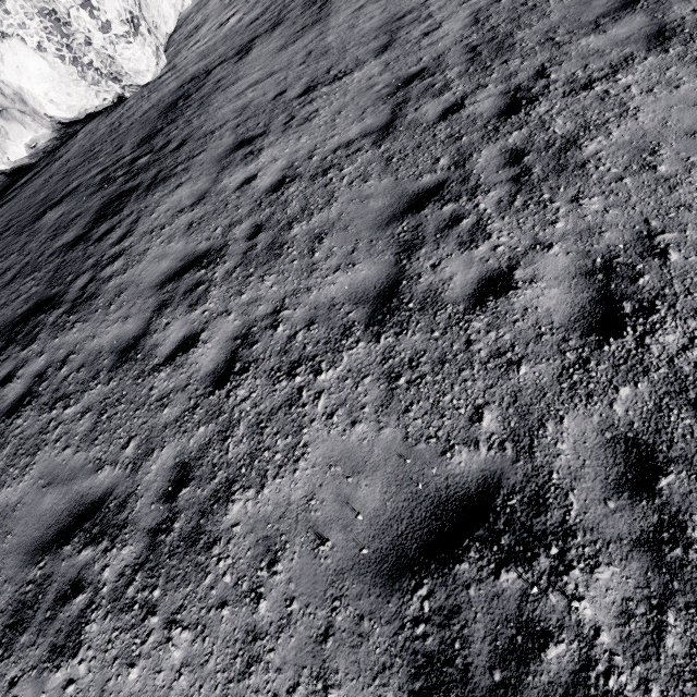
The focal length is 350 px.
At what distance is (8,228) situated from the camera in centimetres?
1301

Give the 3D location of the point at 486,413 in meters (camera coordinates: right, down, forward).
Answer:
(1.19, 0.56, 3.01)

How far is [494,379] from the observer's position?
10.3 feet

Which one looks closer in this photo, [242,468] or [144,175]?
[242,468]

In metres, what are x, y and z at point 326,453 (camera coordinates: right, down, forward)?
(-0.21, 1.00, 3.32)

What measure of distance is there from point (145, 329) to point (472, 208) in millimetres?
5185

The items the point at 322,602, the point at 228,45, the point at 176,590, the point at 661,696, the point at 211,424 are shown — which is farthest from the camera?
the point at 228,45

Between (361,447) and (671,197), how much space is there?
4023 mm

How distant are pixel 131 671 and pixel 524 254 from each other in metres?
5.31

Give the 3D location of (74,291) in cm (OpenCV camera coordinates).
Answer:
(-577, -120, 734)

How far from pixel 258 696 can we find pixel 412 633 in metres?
1.21

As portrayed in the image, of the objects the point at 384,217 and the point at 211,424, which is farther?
the point at 384,217

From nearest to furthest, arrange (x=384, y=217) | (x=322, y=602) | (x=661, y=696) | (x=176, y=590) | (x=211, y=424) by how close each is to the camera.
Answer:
(x=661, y=696) → (x=322, y=602) → (x=176, y=590) → (x=211, y=424) → (x=384, y=217)

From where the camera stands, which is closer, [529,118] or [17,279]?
[529,118]

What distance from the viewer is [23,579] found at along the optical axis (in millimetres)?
3758

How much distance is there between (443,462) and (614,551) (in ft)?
3.92

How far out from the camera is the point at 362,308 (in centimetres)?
418

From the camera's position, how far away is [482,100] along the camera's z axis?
5.80 metres

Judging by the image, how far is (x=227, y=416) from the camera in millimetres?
3994

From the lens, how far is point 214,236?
254 inches

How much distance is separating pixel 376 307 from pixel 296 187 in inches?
140

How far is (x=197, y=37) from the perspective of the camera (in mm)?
17922

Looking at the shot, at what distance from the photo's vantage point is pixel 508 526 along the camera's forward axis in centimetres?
252
